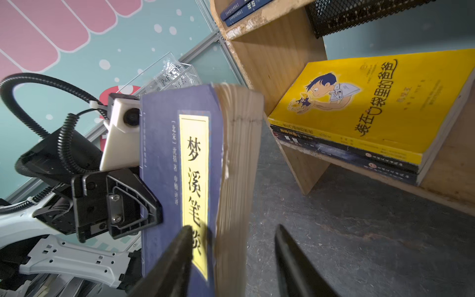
Pushing the yellow book seen at [383, 105] to the cover seen at [182, 115] moves it, in depth from the camera, closer
The side of the image the cover seen at [182, 115] must move toward to reach the yellow book seen at [383, 105] is the right.
The sideways direction that takes the gripper toward the navy book seen at [240, 16] is right.
Pushing the navy book seen at [240, 16] to the cover seen at [182, 115] moves it, in depth from the camera, closer
Toward the navy book seen at [240, 16], the cover seen at [182, 115] must move in the image in this vertical direction: up.
